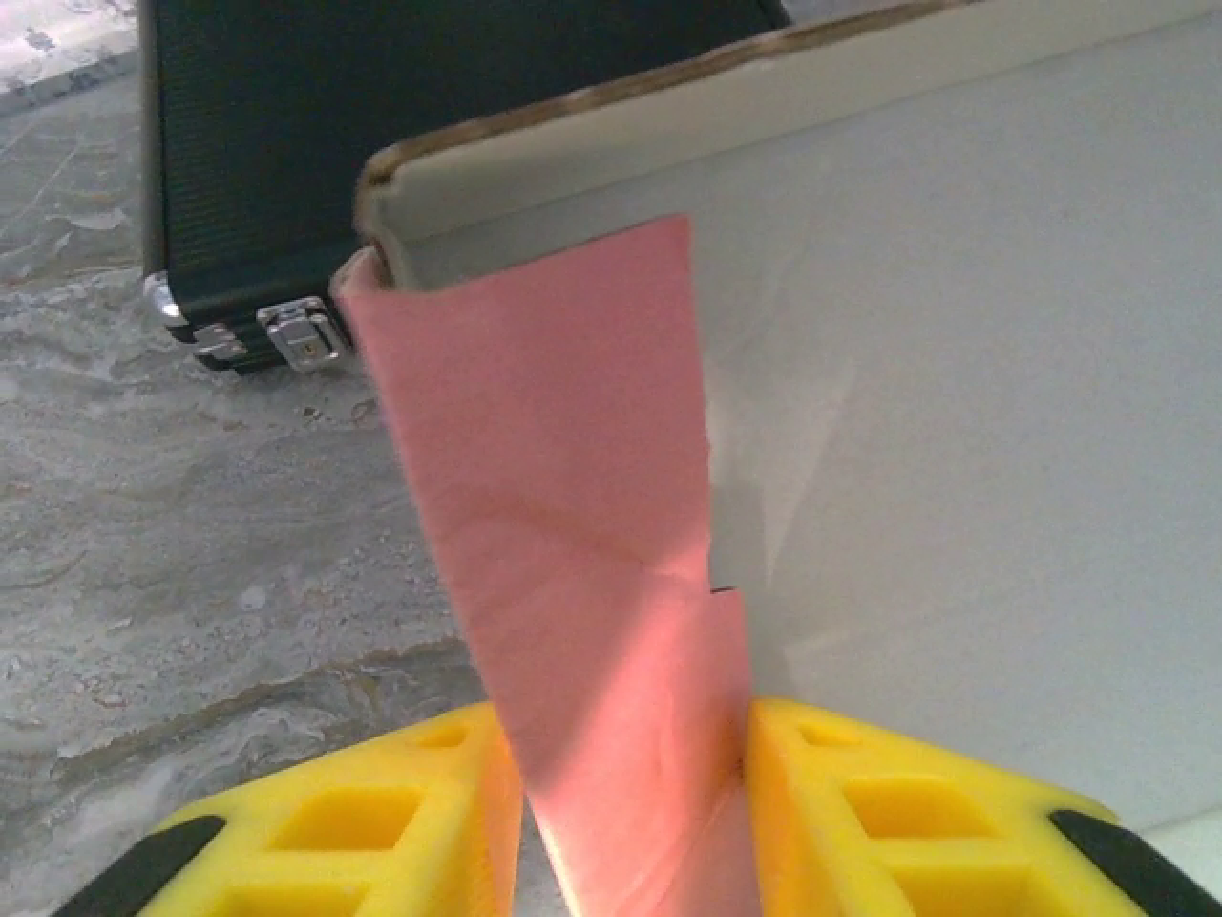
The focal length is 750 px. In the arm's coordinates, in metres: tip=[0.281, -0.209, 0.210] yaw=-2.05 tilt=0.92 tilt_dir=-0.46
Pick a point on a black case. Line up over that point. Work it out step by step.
Black case: pixel (273, 100)
Where the gripper would land: (630, 741)
Offset right in the image ≈ -0.159 m
Offset up in the image ≈ 0.277 m
Image right, in the arm's axes = (cos(yaw), sin(yaw)) = (cos(-2.05), sin(-2.05)) = (-0.461, -0.887)
Image up, in the arm's axes = (-sin(yaw), cos(yaw)) = (0.887, -0.461)
Move = offset right × image right + offset up × image up = -0.159 × (-0.461, -0.887) + 0.277 × (0.887, -0.461) = (0.319, 0.013) m
New position = tip + move = (0.281, -0.209) + (0.319, 0.013) = (0.600, -0.196) m
Distance to move = √(0.319² + 0.013²) = 0.319 m
Already lined up (within 0.02 m)? 0.319 ≥ 0.02, so no
